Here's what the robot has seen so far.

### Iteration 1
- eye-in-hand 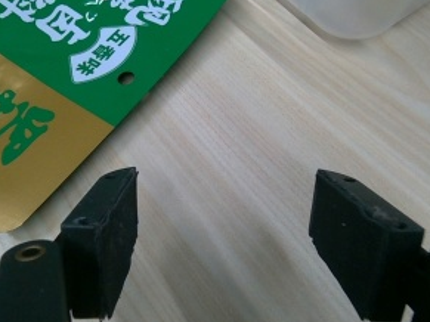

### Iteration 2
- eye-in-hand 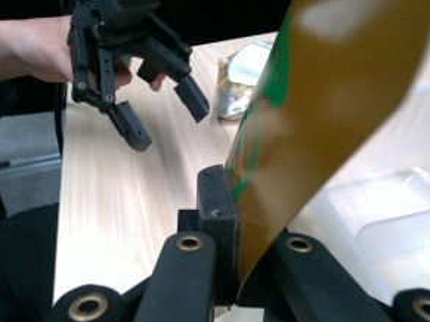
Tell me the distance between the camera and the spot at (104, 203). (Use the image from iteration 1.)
The distance between the lens and the spot at (104, 203) is 2.9 inches.
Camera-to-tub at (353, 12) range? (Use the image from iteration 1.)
The tub at (353, 12) is at a depth of 6.2 inches.
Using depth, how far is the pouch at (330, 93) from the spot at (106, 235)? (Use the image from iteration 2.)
From the pouch at (330, 93) to the spot at (106, 235) it is 10.6 inches.
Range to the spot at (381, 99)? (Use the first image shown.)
The spot at (381, 99) has a depth from the camera of 6.2 inches.
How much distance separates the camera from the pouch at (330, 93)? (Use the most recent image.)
The distance between the lens and the pouch at (330, 93) is 2.1 inches.
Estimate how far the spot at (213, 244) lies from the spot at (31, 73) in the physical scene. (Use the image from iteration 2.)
From the spot at (31, 73) to the spot at (213, 244) it is 13.2 inches.
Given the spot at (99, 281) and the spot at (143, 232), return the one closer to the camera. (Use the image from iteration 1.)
Comparing the spot at (99, 281) and the spot at (143, 232), the smaller distance from the camera belongs to the spot at (99, 281).
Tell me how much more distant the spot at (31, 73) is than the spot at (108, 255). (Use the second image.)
The additional distance from the camera to the spot at (31, 73), beyond the spot at (108, 255), is 2.1 inches.
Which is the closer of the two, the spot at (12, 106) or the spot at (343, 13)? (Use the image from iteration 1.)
The spot at (12, 106) and the spot at (343, 13) differ in depth, and the closer of them is the spot at (12, 106).
